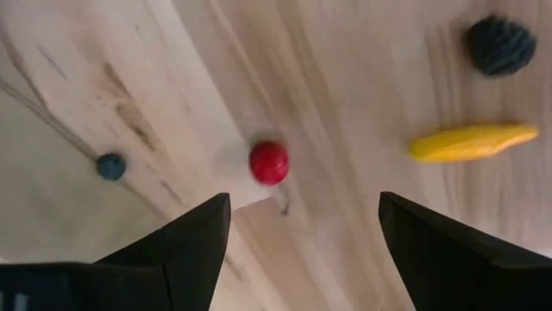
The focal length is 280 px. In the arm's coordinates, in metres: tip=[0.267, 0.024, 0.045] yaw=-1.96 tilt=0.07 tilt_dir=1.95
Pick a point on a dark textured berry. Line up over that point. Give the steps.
Dark textured berry: pixel (500, 44)
Going straight down, the gripper lands at: (305, 150)
Error right in the image ≈ 0.085 m
Error up in the image ≈ 0.057 m
Image right, in the arm's axes = (cos(yaw), sin(yaw)) = (cos(-1.96), sin(-1.96)) = (-0.379, -0.925)
Image up, in the arm's axes = (-sin(yaw), cos(yaw)) = (0.925, -0.379)
Move = error right × image right + error up × image up = 0.085 × (-0.379, -0.925) + 0.057 × (0.925, -0.379) = (0.021, -0.100) m
New position = tip + move = (0.267, 0.024) + (0.021, -0.100) = (0.288, -0.076) m
Length of the move = √(0.021² + (-0.100)²) = 0.102 m
Lined up before the move (within 0.02 m)? 0.102 ≥ 0.02, so no
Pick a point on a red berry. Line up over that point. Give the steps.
Red berry: pixel (269, 161)
Going straight down, the gripper lands at: (305, 150)
Error right in the image ≈ -0.020 m
Error up in the image ≈ -0.001 m
Image right, in the arm's axes = (cos(yaw), sin(yaw)) = (cos(-1.96), sin(-1.96)) = (-0.379, -0.925)
Image up, in the arm's axes = (-sin(yaw), cos(yaw)) = (0.925, -0.379)
Move = error right × image right + error up × image up = -0.020 × (-0.379, -0.925) + (-0.001) × (0.925, -0.379) = (0.007, 0.019) m
New position = tip + move = (0.267, 0.024) + (0.007, 0.019) = (0.274, 0.043) m
Length of the move = √(0.007² + 0.019²) = 0.02025 m
Lined up before the move (within 0.02 m)? 0.02025 ≥ 0.02, so no
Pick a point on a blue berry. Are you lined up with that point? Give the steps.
Blue berry: pixel (110, 166)
Going straight down, the gripper lands at: (305, 150)
Error right in the image ≈ -0.109 m
Error up in the image ≈ -0.006 m
Image right, in the arm's axes = (cos(yaw), sin(yaw)) = (cos(-1.96), sin(-1.96)) = (-0.379, -0.925)
Image up, in the arm's axes = (-sin(yaw), cos(yaw)) = (0.925, -0.379)
Move = error right × image right + error up × image up = -0.109 × (-0.379, -0.925) + (-0.006) × (0.925, -0.379) = (0.036, 0.103) m
New position = tip + move = (0.267, 0.024) + (0.036, 0.103) = (0.303, 0.127) m
Length of the move = √(0.036² + 0.103²) = 0.109 m
Lined up (within 0.02 m)? 0.109 ≥ 0.02, so no
